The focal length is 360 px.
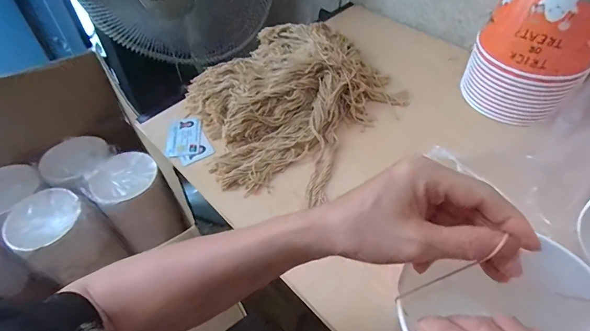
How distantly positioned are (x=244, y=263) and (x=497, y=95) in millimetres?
532

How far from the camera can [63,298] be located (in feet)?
0.948

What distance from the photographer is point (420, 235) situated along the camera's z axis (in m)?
0.227

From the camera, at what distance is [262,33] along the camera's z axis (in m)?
0.727

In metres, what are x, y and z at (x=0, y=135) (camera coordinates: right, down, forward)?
(-0.784, -0.080, 0.950)

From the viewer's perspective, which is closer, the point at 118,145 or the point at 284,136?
the point at 284,136

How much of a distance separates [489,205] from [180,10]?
0.825 m

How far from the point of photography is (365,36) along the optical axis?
2.984 ft

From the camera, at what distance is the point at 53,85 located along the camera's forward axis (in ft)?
2.958

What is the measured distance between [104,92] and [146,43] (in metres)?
0.216

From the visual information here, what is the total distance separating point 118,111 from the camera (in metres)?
1.086

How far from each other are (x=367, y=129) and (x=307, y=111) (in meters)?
0.104

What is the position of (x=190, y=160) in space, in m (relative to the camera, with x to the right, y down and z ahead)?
(-0.170, -0.008, 0.581)

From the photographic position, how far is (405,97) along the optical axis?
2.084 feet

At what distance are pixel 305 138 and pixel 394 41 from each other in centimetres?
51.6

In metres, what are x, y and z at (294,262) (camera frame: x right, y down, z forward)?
(0.000, 0.079, 0.290)

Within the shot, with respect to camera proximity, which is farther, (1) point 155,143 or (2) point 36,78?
(2) point 36,78

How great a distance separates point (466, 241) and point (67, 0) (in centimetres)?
123.5

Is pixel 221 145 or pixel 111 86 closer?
pixel 221 145

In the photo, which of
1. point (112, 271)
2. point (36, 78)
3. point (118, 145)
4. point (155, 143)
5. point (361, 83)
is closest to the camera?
point (112, 271)

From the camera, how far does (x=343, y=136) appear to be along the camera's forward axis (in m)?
0.587

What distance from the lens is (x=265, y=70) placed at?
0.634 metres

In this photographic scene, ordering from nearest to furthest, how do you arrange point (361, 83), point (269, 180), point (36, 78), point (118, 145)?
point (269, 180)
point (361, 83)
point (36, 78)
point (118, 145)
